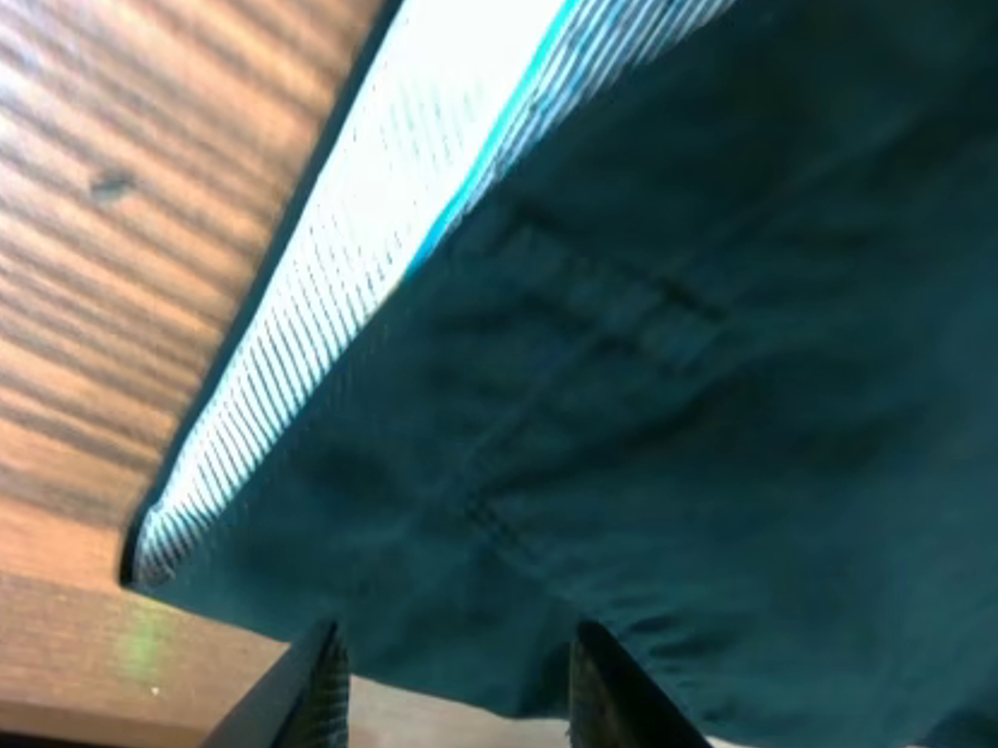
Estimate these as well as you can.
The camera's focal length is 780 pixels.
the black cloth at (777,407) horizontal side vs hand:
right
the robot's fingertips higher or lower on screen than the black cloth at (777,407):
lower
